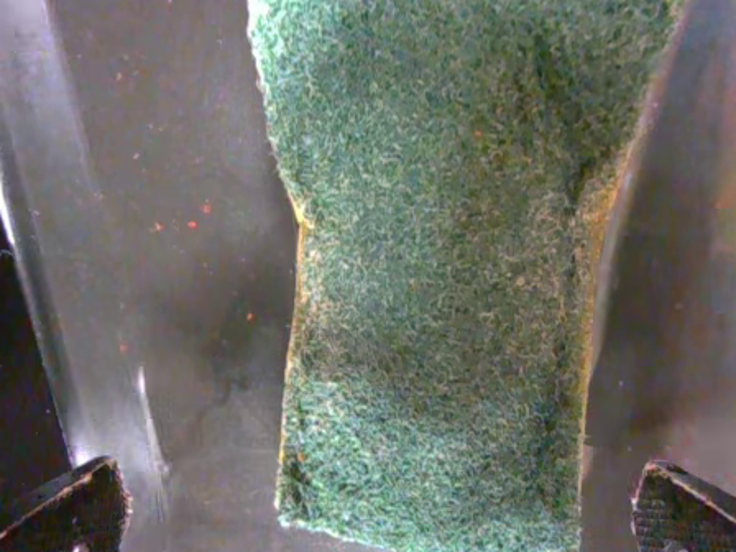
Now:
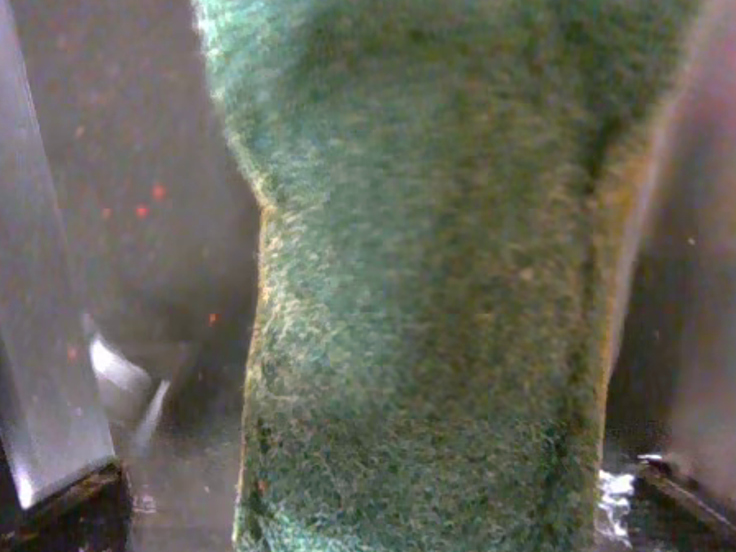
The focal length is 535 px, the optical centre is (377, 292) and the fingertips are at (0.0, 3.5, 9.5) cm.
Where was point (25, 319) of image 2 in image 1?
[81, 317]
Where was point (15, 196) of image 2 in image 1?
[74, 208]
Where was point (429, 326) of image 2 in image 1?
[442, 323]
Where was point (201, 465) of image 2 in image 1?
[226, 455]
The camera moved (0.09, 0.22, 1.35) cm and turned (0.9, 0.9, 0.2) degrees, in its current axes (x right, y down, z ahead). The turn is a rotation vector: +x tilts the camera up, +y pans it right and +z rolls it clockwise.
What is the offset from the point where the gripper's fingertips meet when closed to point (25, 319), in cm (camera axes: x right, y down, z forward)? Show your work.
In image 1: (81, 317)
Lens distortion: small
With the camera's turn undone = (81, 317) rotated by (-0.9, -0.9, -0.2) degrees = (70, 327)
Parallax in x = 70 - 25 = 45 px
Pixels from centre = 70 - 377 = -307 px
Depth = (focal length × move right - pixels from centre × move ahead) / parallax = (535 × 0.09 - (-307) × 1.35) / 45 = (48.15 - (-414.45)) / 45 = 462.6 / 45 = 10.3 cm
Right of the camera = (x - centre x) × depth / focal length = (25 - 377) × 10.3 / 535 = -6.8 cm
Down from the camera = (y - centre y) × depth / focal length = (319 - 292) × 10.3 / 535 = 0.5 cm
Offset = (right, down, depth) - fingertips = (-6.8, 0.5, 10.3) - (0.0, 3.5, 9.5) = (-6.8, -3.0, 0.8) cm
Between the fingers? no
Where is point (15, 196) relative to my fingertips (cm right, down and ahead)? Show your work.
In image 1: (74, 208)
Lens distortion: small
With the camera's turn undone = (74, 208) rotated by (-0.9, -0.9, -0.2) degrees = (63, 217)
Parallax in x = 63 - 15 = 48 px
Pixels from centre = 63 - 377 = -314 px
Depth = (focal length × move right - pixels from centre × move ahead) / parallax = (535 × 0.09 - (-314) × 1.35) / 48 = (48.15 - (-423.9)) / 48 = 472.05 / 48 = 9.8 cm
Right of the camera = (x - centre x) × depth / focal length = (15 - 377) × 9.8 / 535 = -6.6 cm
Down from the camera = (y - centre y) × depth / focal length = (196 - 292) × 9.8 / 535 = -1.8 cm
Offset = (right, down, depth) - fingertips = (-6.6, -1.8, 9.8) - (0.0, 3.5, 9.5) = (-6.6, -5.3, 0.3) cm
Between the fingers? no
